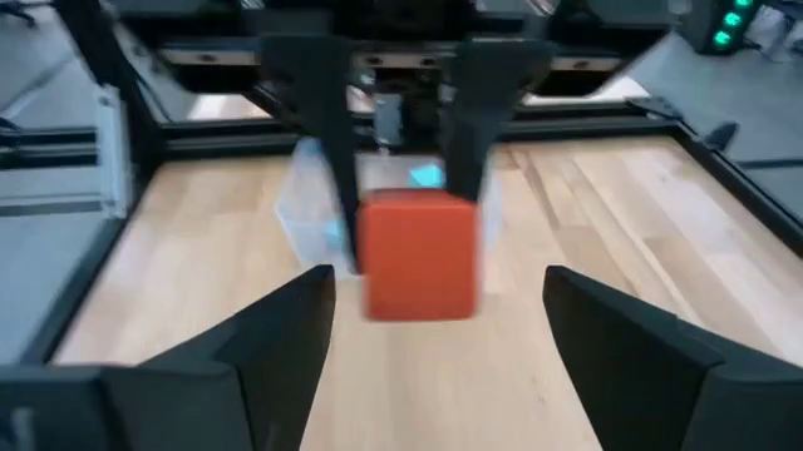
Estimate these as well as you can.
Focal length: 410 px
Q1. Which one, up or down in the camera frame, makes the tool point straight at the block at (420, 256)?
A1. Up.

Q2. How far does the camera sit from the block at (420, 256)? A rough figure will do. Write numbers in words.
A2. Ten centimetres.

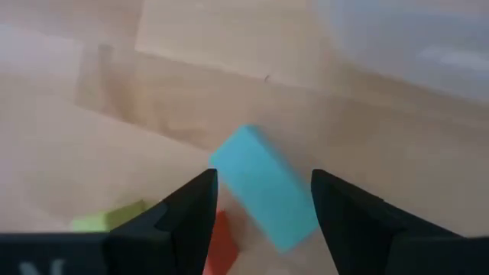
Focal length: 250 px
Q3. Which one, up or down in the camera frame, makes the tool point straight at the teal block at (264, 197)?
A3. Down.

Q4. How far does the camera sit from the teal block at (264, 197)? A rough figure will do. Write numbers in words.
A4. Twelve centimetres.

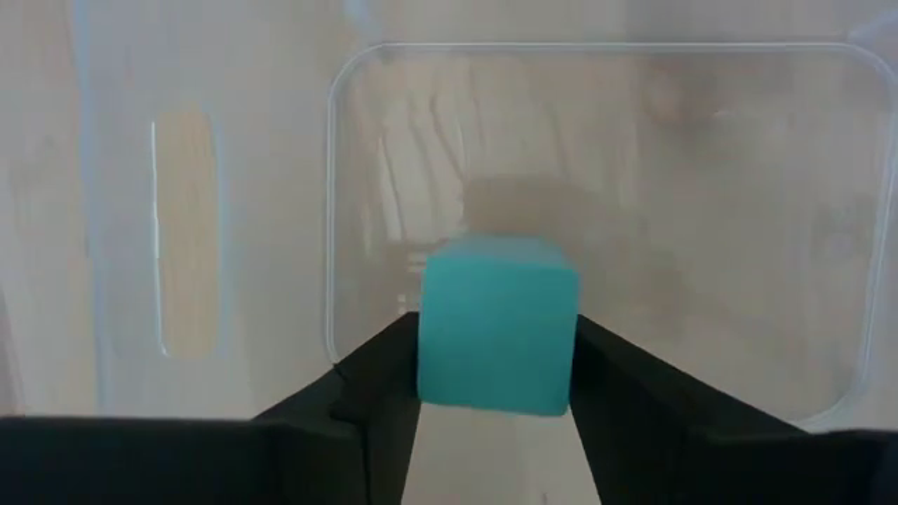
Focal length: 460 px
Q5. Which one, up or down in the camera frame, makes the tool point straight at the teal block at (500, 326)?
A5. Up.

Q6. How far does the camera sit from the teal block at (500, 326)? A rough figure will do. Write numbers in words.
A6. Nine centimetres.

